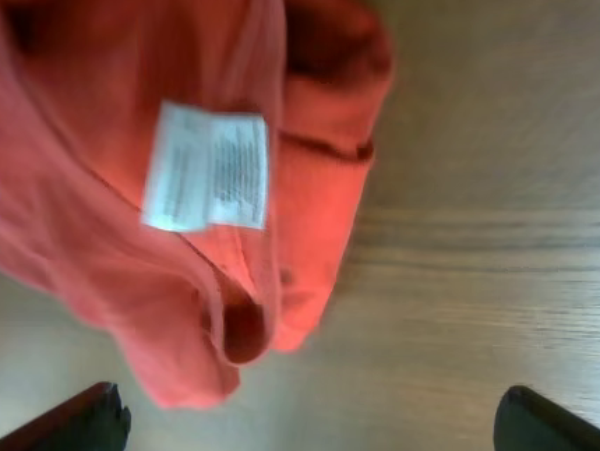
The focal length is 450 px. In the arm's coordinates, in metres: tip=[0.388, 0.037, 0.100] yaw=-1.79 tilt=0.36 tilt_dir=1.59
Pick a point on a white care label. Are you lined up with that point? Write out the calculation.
White care label: at (207, 179)
Spot straight below the gripper: (404, 204)
Gap right in the picture: about -0.054 m
Gap up in the picture: about 0.025 m
Picture right, in the arm's axes = (cos(yaw), sin(yaw)) = (cos(-1.79), sin(-1.79)) = (-0.217, -0.976)
Picture up, in the arm's axes = (-sin(yaw), cos(yaw)) = (0.976, -0.217)
Move = gap right * picture right + gap up * picture up = -0.054 * (-0.217, -0.976) + 0.025 * (0.976, -0.217) = (0.036, 0.047) m
New position = tip + move = (0.388, 0.037) + (0.036, 0.047) = (0.424, 0.084) m
Distance to move = sqrt(0.036^2 + 0.047^2) = 0.059 m
Lined up (within 0.02 m)? 0.059 >= 0.02, so no
